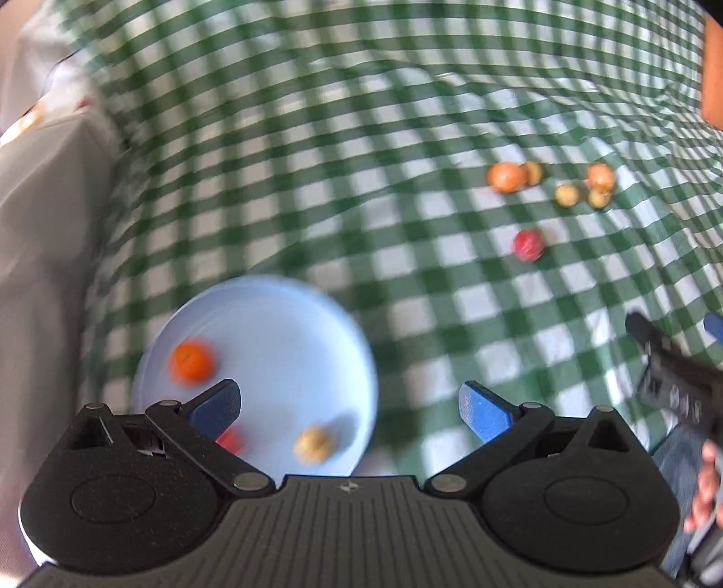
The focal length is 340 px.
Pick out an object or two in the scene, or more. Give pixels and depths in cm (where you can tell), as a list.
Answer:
- yellow fruit (314,446): 21.3 cm
- grey covered armrest (40,235)
- red fruit (231,439)
- light blue plate (289,326): 27.0 cm

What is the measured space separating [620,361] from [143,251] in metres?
0.513

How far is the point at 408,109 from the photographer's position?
0.408 m

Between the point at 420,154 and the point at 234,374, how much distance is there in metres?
0.308

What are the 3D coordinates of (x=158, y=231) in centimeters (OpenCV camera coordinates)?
(-23.5, -7.4, 33.6)

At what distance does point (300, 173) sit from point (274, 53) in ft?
0.701

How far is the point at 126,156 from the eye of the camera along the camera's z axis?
35.6 centimetres

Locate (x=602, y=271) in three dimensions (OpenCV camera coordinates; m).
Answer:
(0.256, -0.026, 0.291)

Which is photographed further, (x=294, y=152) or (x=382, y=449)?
(x=294, y=152)

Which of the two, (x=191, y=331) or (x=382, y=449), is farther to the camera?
(x=191, y=331)

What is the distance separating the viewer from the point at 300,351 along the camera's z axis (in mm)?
262

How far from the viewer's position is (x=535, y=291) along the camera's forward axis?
0.938 ft

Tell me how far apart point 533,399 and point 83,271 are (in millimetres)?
460

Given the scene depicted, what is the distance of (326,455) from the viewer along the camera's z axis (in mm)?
216

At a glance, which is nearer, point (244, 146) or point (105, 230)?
point (105, 230)

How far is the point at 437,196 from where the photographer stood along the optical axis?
13.41 inches

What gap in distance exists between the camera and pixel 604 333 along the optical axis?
0.259 metres

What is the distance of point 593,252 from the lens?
303 millimetres
